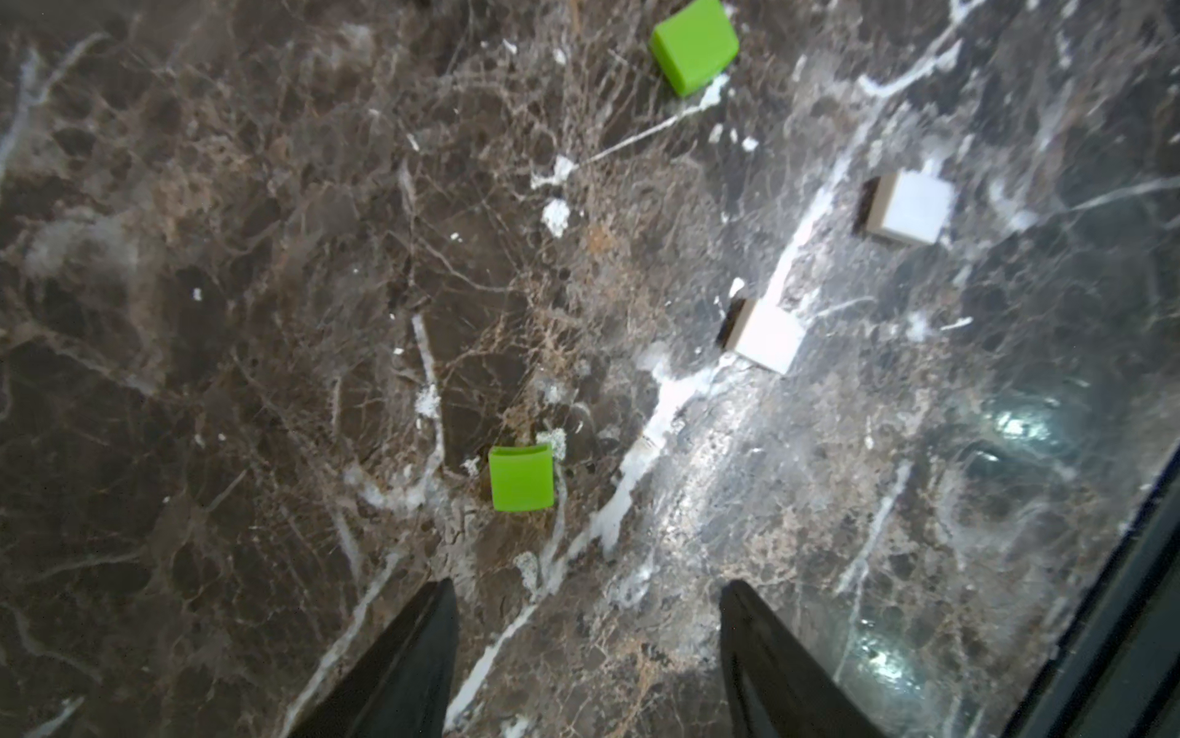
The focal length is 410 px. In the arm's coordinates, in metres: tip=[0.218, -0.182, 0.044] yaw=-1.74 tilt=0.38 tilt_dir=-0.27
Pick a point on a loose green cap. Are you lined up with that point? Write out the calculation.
Loose green cap: pixel (520, 478)
Going straight down, the gripper lands at: (580, 528)
Error right in the picture ≈ -0.018 m
Error up in the picture ≈ 0.018 m
Picture right, in the arm's axes = (cos(yaw), sin(yaw)) = (cos(-1.74), sin(-1.74)) = (-0.168, -0.986)
Picture up, in the arm's axes = (-sin(yaw), cos(yaw)) = (0.986, -0.168)
Move = error right × picture right + error up × picture up = -0.018 × (-0.168, -0.986) + 0.018 × (0.986, -0.168) = (0.021, 0.015) m
New position = tip + move = (0.218, -0.182) + (0.021, 0.015) = (0.239, -0.167) m
Length of the move = √(0.021² + 0.015²) = 0.026 m
Lined up (within 0.02 m)? 0.026 ≥ 0.02, so no
